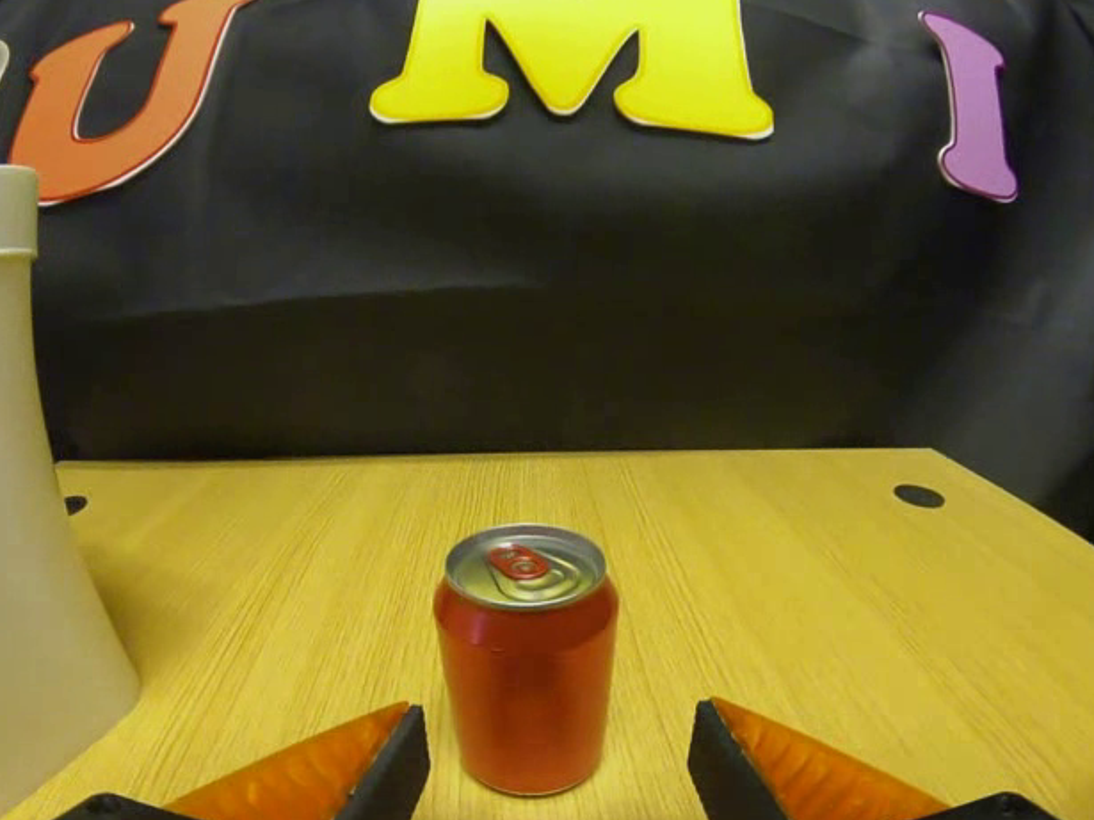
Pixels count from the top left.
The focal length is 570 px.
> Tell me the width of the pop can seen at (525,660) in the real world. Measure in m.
0.055m.
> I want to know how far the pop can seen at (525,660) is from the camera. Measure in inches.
6.3in.
